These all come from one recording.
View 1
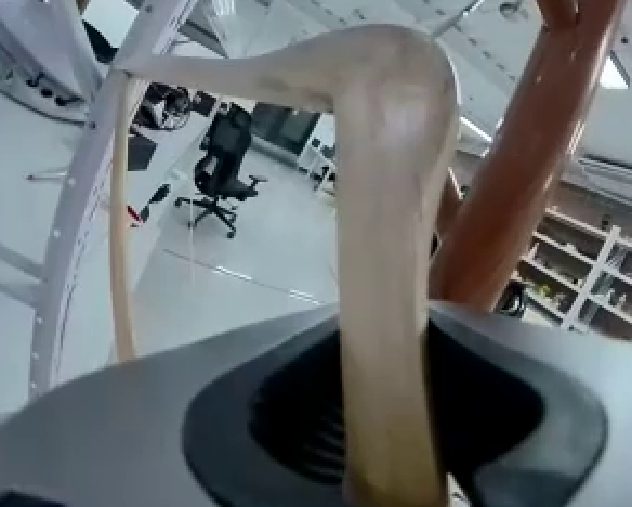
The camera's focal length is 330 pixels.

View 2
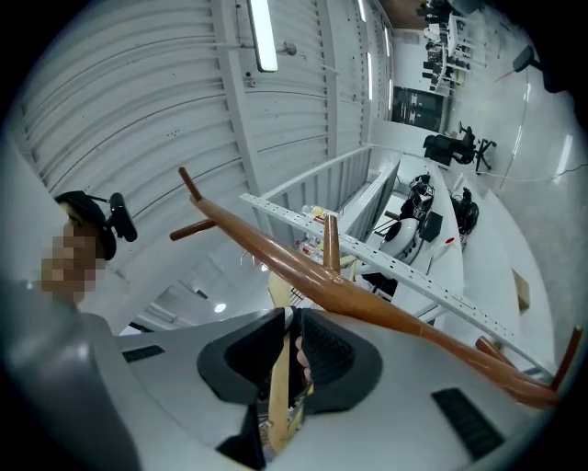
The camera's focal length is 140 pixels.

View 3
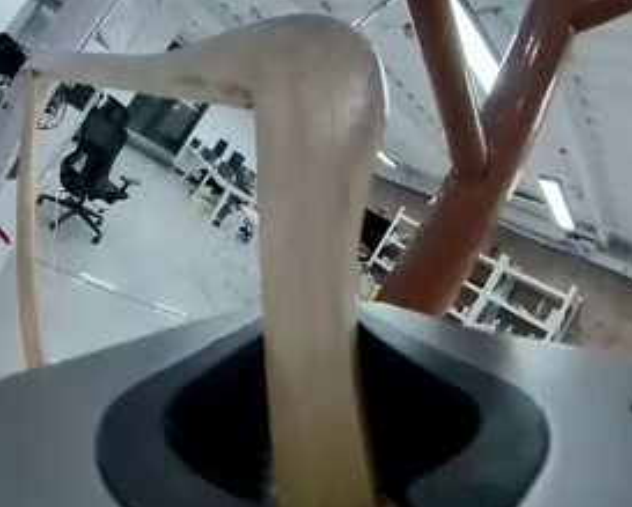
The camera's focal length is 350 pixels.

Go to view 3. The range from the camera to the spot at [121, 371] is 3in.
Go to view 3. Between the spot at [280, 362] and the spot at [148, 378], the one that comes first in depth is the spot at [148, 378].
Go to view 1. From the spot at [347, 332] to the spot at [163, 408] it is 2in.
